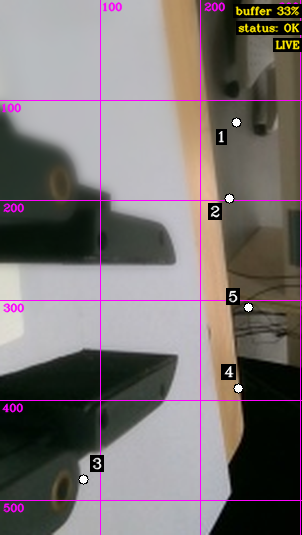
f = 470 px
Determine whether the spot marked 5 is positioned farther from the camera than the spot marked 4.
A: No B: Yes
B: Yes
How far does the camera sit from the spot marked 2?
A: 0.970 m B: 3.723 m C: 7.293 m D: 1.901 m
D: 1.901 m
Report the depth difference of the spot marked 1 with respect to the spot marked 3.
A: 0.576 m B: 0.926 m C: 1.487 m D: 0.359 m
C: 1.487 m
